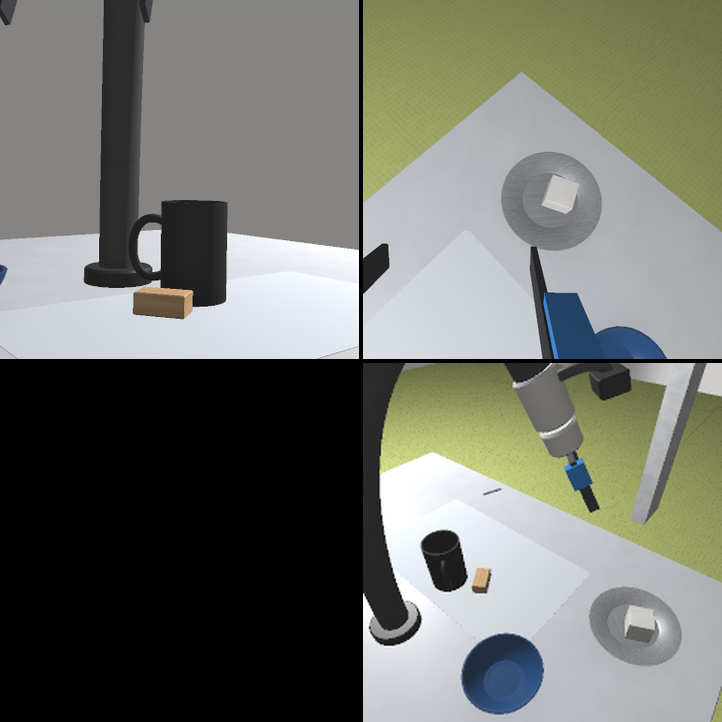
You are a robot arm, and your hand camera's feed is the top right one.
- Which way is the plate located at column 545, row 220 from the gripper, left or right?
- right
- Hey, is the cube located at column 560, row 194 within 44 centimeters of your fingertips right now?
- yep
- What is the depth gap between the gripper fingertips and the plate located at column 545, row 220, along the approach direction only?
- 9.5 inches
